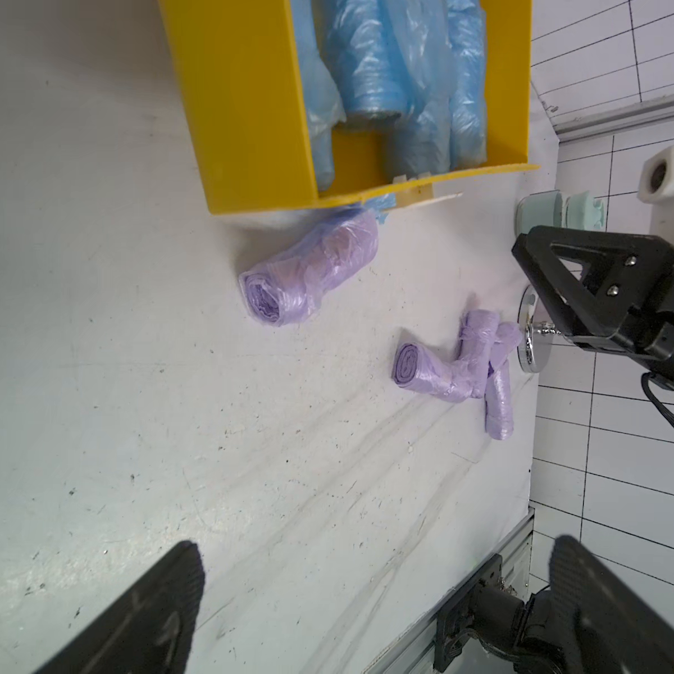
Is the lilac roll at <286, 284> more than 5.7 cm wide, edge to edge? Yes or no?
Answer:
No
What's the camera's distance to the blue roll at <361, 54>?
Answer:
Around 14.9 cm
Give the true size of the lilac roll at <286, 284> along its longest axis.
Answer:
Around 10.7 cm
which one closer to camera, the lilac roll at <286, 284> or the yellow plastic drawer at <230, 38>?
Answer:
The yellow plastic drawer
